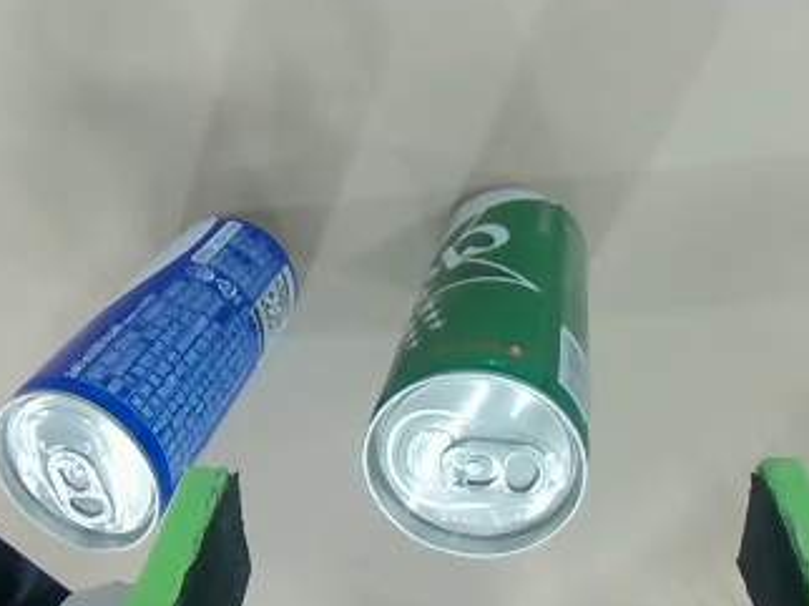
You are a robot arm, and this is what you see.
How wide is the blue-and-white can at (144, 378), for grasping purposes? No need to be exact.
5 cm.
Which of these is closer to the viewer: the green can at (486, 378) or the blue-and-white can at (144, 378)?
The green can.
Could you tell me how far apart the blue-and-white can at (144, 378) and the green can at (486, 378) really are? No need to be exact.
10 cm.
